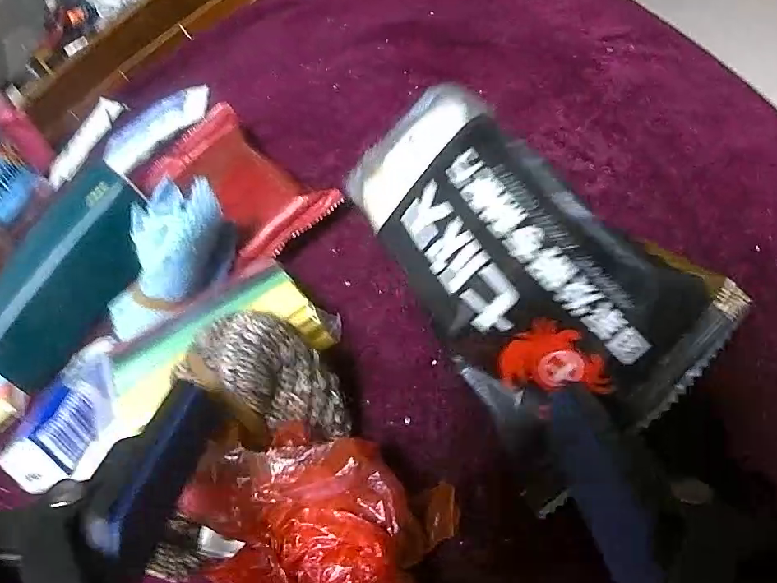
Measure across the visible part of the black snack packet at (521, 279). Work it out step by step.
Physical size ~ 5.0 cm
Edges: (459, 367), (579, 200)
Apparent size = sqrt((579 - 459)**2 + (367 - 200)**2) = 206 px
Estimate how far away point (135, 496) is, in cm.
7.0
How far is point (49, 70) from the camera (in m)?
1.122
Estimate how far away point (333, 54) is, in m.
0.365
